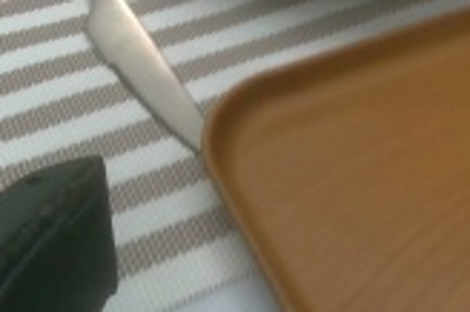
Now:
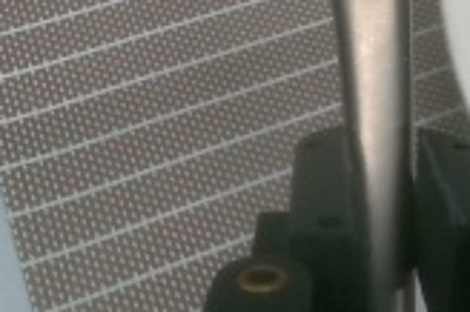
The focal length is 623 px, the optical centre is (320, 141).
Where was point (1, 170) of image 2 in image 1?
out of view
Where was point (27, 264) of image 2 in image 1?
out of view
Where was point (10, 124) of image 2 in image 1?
out of view
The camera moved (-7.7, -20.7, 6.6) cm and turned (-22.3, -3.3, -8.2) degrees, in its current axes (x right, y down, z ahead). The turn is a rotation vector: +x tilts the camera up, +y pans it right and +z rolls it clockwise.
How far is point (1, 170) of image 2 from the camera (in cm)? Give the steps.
Same point in image 1: out of view, so can't triangulate
Depth ~ 15.5 cm
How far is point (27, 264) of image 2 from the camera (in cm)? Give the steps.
Same point in image 1: out of view, so can't triangulate
Depth ~ 14.8 cm
